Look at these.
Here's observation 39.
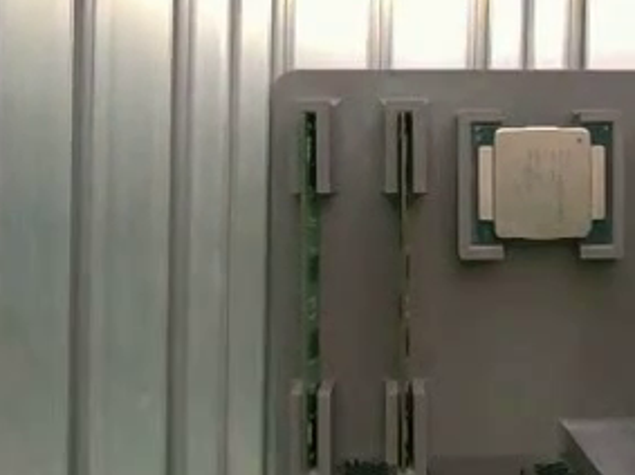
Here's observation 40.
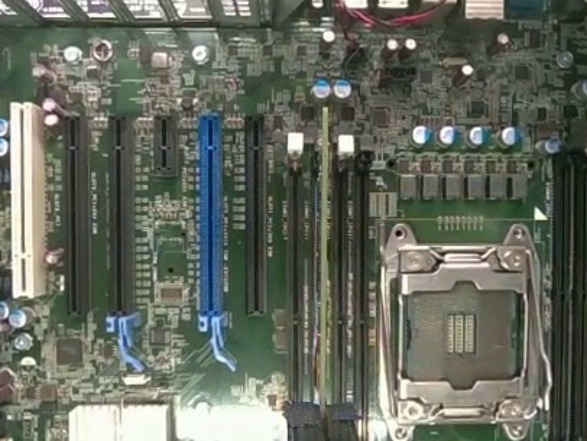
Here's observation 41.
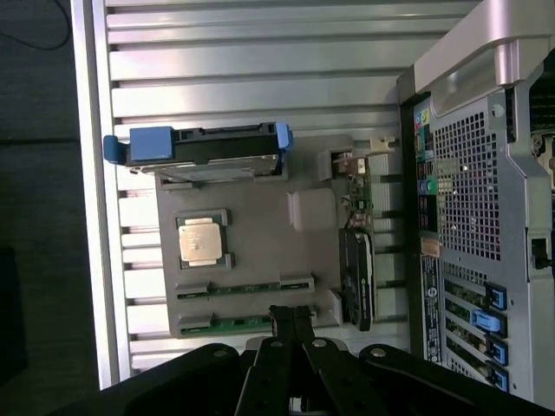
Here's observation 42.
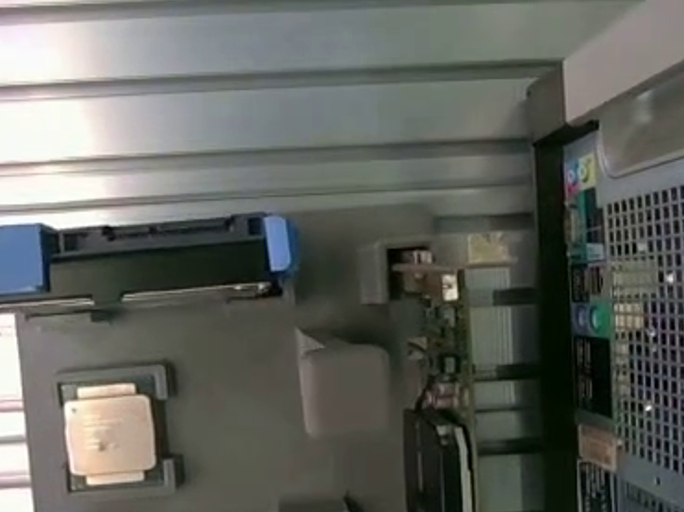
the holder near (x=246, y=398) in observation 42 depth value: 364 mm.
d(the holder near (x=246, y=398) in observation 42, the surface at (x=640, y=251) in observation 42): 195 mm.
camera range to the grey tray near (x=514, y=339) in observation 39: 350 mm.
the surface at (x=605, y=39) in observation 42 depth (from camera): 303 mm.
